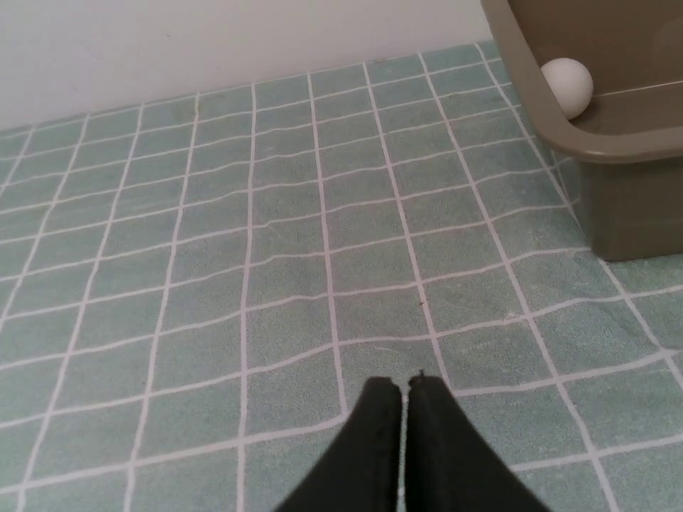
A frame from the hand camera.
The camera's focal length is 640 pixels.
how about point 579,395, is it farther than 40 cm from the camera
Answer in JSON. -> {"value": false}
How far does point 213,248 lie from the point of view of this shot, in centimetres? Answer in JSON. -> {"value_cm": 39.6}
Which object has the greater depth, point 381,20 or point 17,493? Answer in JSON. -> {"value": "point 381,20"}
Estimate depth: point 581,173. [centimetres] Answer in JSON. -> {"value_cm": 27.7}
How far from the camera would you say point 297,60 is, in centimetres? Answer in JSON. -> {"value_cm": 56.4}
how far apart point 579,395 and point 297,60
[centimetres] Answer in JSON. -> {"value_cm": 39.9}
